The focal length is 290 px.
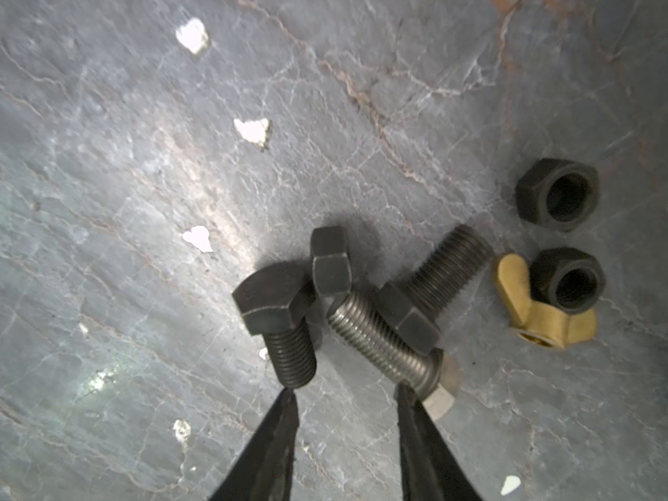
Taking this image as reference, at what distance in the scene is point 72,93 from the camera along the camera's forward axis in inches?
3.57

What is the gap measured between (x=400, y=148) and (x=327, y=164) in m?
0.025

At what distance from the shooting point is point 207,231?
10.5 centimetres

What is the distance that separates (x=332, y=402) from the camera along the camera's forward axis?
0.421ft

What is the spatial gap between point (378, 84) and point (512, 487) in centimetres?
18.3

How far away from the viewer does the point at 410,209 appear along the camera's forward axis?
0.104 meters

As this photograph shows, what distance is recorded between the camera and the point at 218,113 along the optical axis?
0.306 feet

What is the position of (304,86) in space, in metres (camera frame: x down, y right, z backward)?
(-0.049, -0.009, -0.091)

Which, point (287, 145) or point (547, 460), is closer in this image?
point (287, 145)

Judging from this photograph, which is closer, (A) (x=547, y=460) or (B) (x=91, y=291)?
(B) (x=91, y=291)

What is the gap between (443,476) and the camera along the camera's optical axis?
6.3 centimetres

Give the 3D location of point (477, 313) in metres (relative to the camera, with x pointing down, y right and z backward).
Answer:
(0.023, 0.058, -0.117)

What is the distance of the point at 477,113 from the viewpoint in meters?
0.095

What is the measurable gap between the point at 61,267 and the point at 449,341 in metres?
0.150

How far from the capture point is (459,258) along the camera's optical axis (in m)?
0.095

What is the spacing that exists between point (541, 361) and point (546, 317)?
35 millimetres

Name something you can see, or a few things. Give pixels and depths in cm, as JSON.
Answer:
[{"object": "silver bolt", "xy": [385, 345], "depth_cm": 10.2}, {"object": "tabletop", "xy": [97, 169], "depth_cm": 9.8}, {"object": "wing nut", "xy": [543, 322], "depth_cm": 10.1}]

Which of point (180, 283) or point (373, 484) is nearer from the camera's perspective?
point (180, 283)
